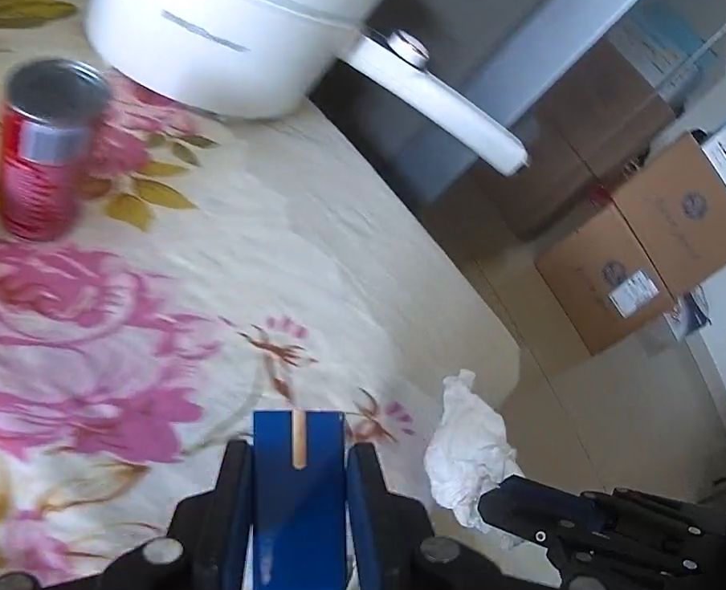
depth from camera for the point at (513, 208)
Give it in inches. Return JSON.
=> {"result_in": 51.2}
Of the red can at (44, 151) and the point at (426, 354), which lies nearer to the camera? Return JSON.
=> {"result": "red can at (44, 151)"}
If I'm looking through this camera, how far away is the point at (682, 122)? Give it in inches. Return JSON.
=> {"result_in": 41.9}
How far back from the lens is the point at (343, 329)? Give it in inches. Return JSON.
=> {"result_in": 12.3}
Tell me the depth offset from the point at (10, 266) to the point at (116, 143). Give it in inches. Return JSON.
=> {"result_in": 3.5}
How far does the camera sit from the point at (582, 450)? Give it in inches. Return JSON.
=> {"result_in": 39.6}
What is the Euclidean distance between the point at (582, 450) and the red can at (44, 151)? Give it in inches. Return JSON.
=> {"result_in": 44.4}
